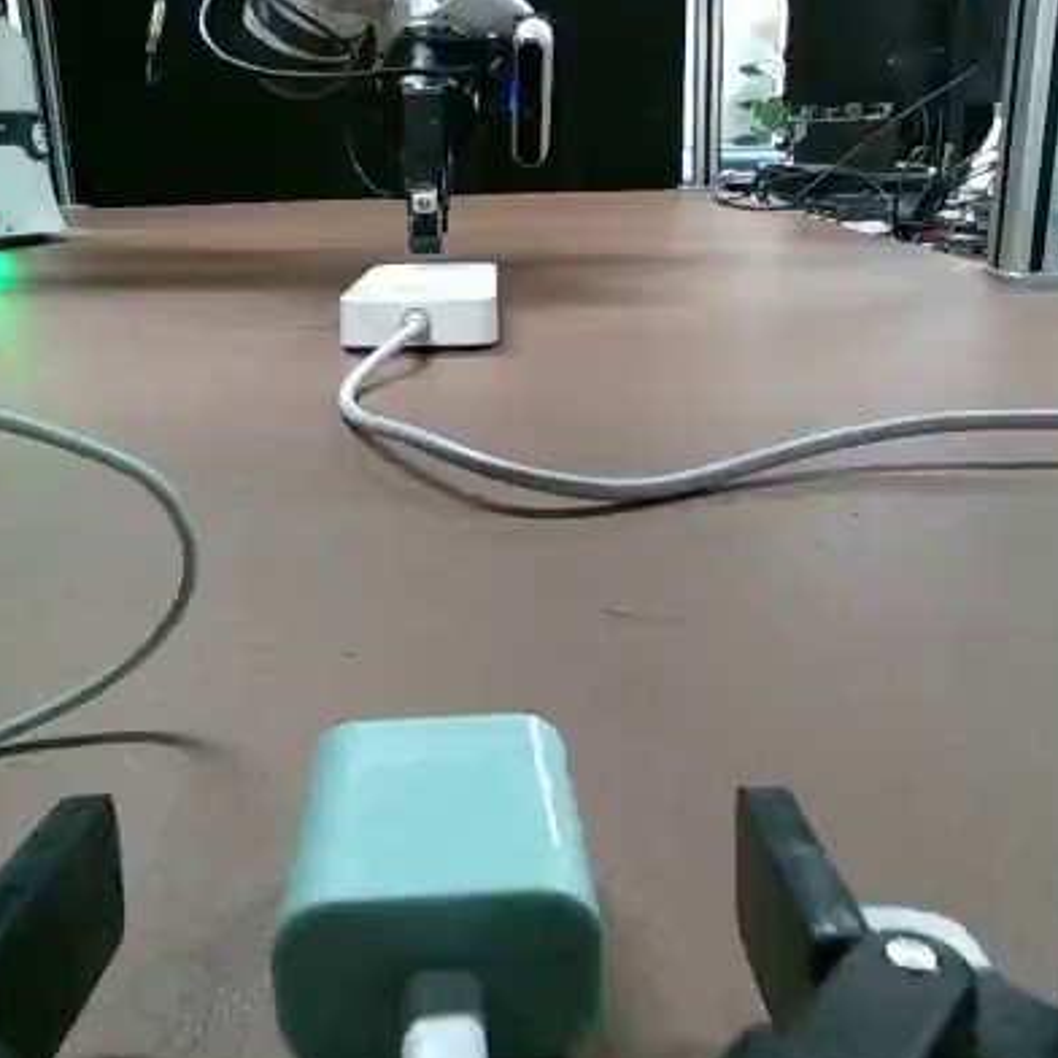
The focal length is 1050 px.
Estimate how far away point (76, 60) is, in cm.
178.7
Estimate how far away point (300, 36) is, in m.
0.861
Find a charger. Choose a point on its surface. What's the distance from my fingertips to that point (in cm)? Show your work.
Where the fingertips would meet: at (437, 797), depth ~ 15.6 cm
Charger: at (441, 862), depth ~ 13.7 cm
Forward = object depth - fingertip depth = 13.7 - 15.6 = -1.9 cm
Right of the fingertips ~ 0.2 cm
Down from the fingertips ~ 0.2 cm
Straight-line distance = sqrt(forward**2 + right**2 + down**2) = sqrt((-1.9)**2 + 0.2**2 + 0.2**2) = 1.9 cm
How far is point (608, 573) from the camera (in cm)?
28.6
